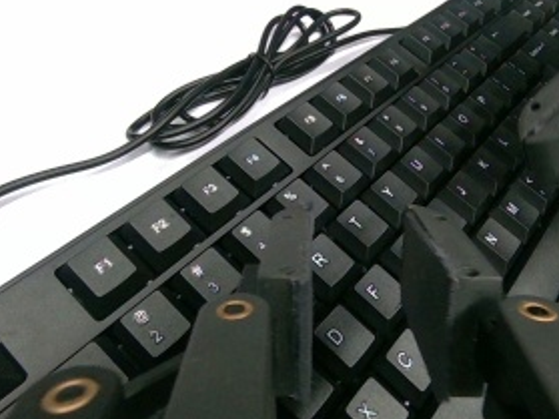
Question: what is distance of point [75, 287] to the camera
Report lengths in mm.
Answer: 121 millimetres.

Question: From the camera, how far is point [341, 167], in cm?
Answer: 15 centimetres.

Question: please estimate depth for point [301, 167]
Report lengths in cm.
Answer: 15 centimetres.

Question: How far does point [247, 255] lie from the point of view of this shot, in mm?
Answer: 131 millimetres.

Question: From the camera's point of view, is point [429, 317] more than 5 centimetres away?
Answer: Yes.

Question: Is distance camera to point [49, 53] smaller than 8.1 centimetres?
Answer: No.

